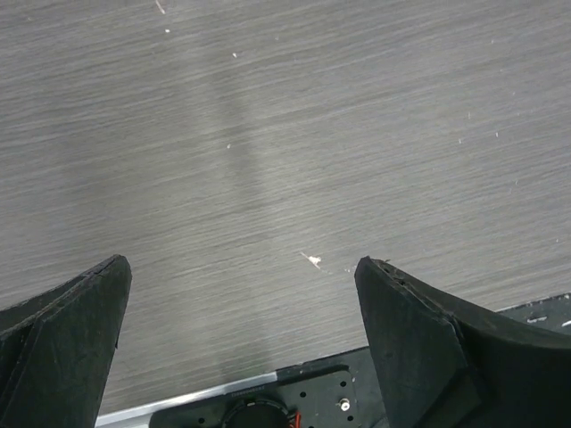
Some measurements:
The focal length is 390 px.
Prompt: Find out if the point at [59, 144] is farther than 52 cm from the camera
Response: No.

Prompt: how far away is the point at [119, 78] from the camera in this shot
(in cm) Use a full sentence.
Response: The point at [119, 78] has a depth from the camera of 29.8 cm.

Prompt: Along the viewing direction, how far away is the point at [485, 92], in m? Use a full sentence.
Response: Relative to the camera, the point at [485, 92] sits at a depth of 0.349 m.

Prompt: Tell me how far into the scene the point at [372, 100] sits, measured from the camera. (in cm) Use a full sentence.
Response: In this image, the depth of the point at [372, 100] is roughly 33.4 cm.

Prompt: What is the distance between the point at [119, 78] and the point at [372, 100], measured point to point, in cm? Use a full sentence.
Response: The Euclidean distance from the point at [119, 78] to the point at [372, 100] measures 21.0 cm.

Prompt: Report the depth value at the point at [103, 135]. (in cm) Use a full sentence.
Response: The z-distance from the camera to the point at [103, 135] is 30.5 cm.

